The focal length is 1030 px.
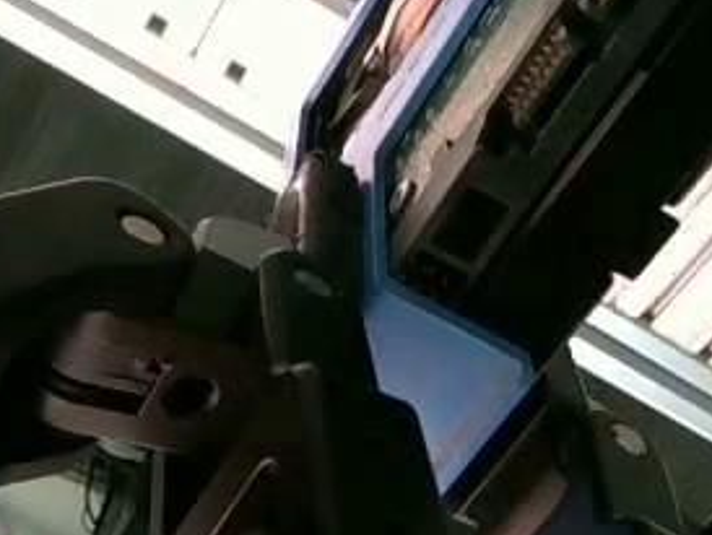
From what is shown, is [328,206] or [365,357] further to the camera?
[328,206]

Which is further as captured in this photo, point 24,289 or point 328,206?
point 328,206

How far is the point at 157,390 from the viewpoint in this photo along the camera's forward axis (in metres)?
0.11

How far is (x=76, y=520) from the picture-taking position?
1.43 m

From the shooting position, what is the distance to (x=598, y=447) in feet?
0.40

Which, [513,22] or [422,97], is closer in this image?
[513,22]

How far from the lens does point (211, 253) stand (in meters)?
0.12

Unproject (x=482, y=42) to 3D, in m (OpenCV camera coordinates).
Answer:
(0.017, -0.030, 0.142)

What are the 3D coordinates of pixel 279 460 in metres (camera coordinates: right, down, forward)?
(-0.007, 0.018, 0.092)

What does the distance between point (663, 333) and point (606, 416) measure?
41.9 cm

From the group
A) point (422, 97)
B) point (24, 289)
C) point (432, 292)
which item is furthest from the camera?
point (422, 97)

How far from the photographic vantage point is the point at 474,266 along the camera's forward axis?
5.08 inches

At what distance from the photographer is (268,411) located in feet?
0.32

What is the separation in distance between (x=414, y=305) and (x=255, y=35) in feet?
1.18

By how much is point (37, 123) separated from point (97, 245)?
1304 mm

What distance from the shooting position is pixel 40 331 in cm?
9.8

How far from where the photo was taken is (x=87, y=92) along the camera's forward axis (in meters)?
1.32

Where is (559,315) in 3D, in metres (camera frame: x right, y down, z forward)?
(0.026, 0.006, 0.131)

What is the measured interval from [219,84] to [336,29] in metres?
0.06

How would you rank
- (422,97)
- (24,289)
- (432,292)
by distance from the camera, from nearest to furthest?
1. (24,289)
2. (432,292)
3. (422,97)

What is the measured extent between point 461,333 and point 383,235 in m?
0.02

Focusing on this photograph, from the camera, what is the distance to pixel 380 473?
88mm

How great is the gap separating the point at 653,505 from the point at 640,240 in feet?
0.10
